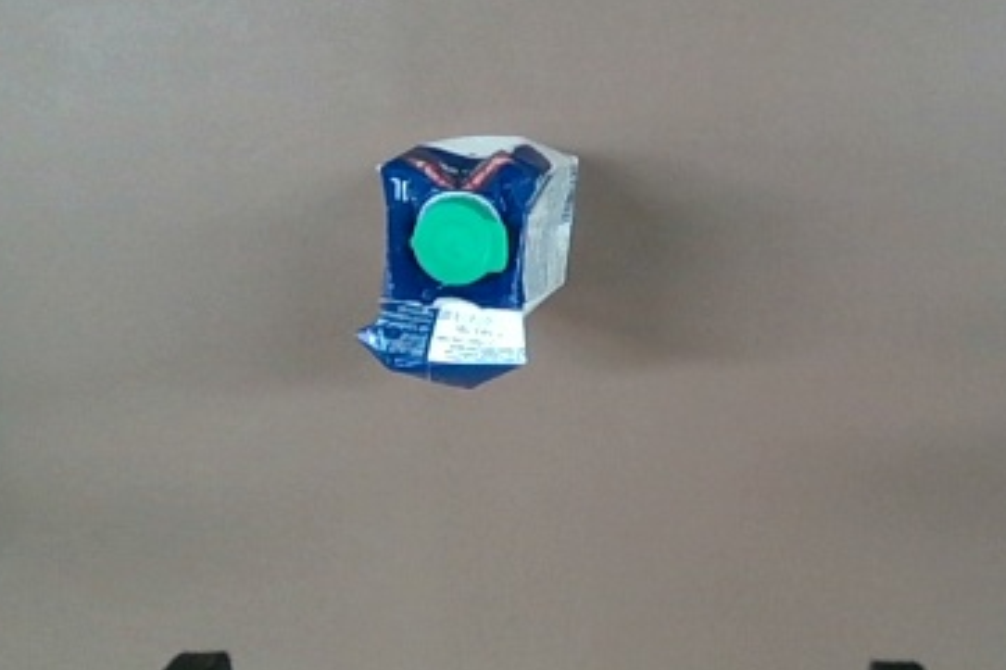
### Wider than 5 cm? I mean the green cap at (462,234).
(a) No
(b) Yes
(a)

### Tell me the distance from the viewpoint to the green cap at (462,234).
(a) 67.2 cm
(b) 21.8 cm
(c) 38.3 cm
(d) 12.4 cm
(c)

